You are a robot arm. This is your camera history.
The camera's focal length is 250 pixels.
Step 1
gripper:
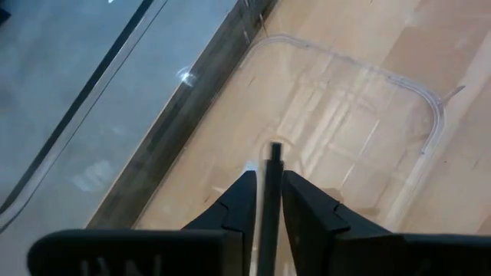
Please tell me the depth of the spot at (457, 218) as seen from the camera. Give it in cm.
about 14.1 cm
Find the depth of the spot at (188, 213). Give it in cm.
about 18.3 cm
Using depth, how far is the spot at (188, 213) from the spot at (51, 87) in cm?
about 161.3 cm
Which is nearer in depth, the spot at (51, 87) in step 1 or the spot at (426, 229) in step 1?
the spot at (426, 229) in step 1
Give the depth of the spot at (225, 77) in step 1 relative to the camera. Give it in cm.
about 20.5 cm
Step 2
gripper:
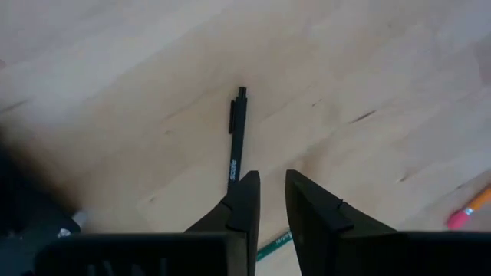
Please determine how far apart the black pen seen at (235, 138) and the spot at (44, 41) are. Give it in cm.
about 16.2 cm
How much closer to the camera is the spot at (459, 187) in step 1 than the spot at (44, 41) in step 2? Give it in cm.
3.7 cm
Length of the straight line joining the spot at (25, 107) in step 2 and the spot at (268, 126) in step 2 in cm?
about 19.5 cm
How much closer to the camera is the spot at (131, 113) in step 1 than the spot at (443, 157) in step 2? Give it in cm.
6.6 cm
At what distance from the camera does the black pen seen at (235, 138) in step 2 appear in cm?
about 22.1 cm
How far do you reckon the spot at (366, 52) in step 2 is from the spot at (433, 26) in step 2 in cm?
about 6.8 cm
